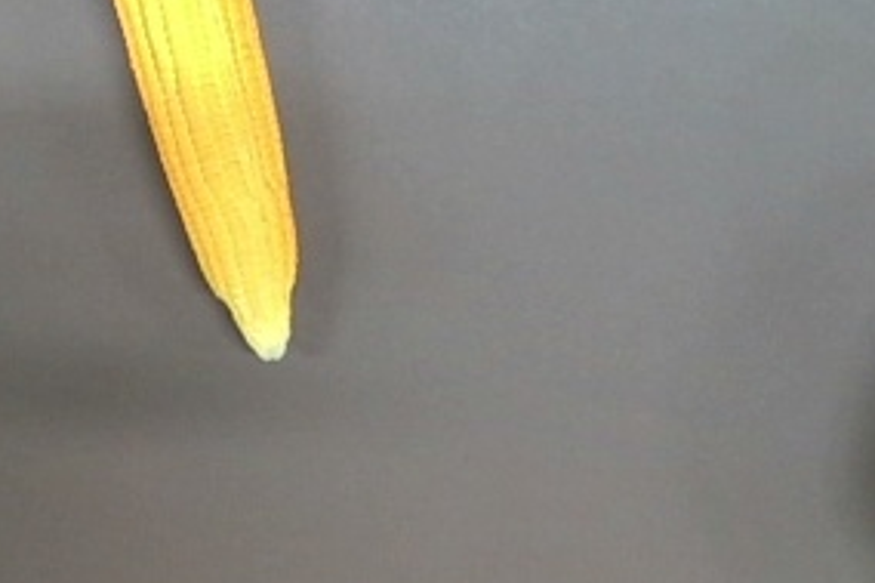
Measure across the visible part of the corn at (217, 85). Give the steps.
Physical size ~ 4.7 cm
Edges: (146, 104), (265, 74)
Size in pixels = sqrt((265 - 146)**2 + (104 - 74)**2) = 123 px
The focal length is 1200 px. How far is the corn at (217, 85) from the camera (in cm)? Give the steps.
Depth = focal length * physical size / size in pixels = 1200 * 4.7 / 123 = 45.9 cm
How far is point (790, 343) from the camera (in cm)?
51.7
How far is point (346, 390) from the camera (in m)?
0.531
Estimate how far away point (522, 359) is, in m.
0.523
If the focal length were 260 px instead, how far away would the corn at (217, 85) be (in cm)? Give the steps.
Depth = focal length * physical size / size in pixels = 260 * 4.7 / 123 = 9.9 cm
